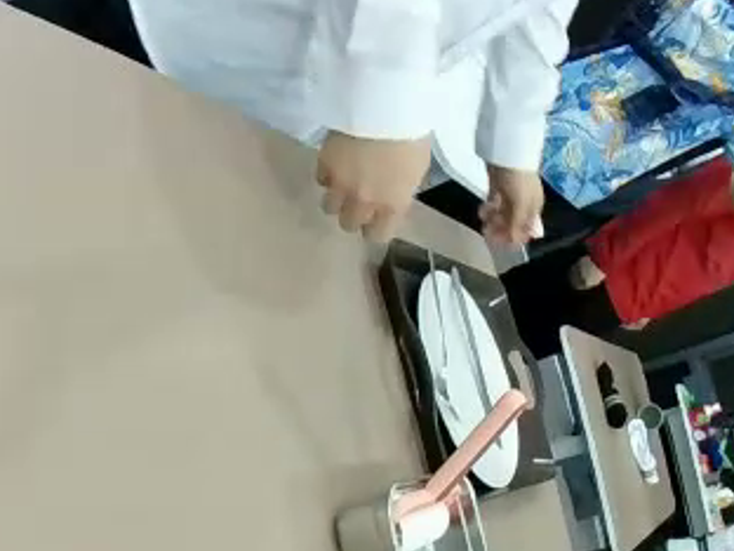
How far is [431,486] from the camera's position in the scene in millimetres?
668

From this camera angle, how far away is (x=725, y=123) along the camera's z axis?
188.6 cm

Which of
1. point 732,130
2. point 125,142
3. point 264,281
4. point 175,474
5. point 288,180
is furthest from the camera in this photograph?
point 732,130

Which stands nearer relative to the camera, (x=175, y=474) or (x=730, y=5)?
(x=175, y=474)

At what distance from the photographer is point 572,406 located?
2127 mm

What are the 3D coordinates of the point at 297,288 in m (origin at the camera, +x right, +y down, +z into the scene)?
(-0.058, 0.011, 0.722)

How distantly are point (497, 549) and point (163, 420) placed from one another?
0.554 m

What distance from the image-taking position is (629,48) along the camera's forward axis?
6.585ft

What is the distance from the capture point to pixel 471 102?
163.7 cm

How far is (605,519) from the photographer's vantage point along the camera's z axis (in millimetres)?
2057

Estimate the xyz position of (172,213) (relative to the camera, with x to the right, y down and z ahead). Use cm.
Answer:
(-13.8, -4.6, 60.0)

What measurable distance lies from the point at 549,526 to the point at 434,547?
1.422 ft

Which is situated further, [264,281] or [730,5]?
[730,5]

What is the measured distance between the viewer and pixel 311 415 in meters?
0.668

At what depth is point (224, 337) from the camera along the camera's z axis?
1.970 ft

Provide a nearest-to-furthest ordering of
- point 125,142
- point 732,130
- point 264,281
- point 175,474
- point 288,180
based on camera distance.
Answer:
point 175,474, point 125,142, point 264,281, point 288,180, point 732,130

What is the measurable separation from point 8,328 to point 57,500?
0.096 metres

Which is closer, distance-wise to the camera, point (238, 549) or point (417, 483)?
point (238, 549)

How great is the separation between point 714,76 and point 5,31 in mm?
1749

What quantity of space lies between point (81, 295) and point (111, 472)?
107 millimetres

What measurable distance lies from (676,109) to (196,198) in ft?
5.229

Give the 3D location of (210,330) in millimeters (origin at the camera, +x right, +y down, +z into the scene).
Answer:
(-109, 38, 588)

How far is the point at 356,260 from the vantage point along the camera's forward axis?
85.2 cm
